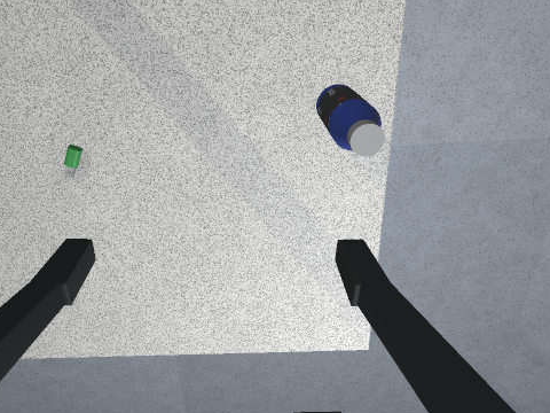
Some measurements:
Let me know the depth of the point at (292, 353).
~69 inches

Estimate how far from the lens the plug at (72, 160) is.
~18 inches

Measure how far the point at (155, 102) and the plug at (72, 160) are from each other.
~5 inches

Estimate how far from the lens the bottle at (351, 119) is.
~14 inches

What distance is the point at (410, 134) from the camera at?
~52 inches

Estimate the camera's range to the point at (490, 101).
~50 inches

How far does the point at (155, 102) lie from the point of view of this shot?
~18 inches

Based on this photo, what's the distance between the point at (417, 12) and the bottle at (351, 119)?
~38 inches

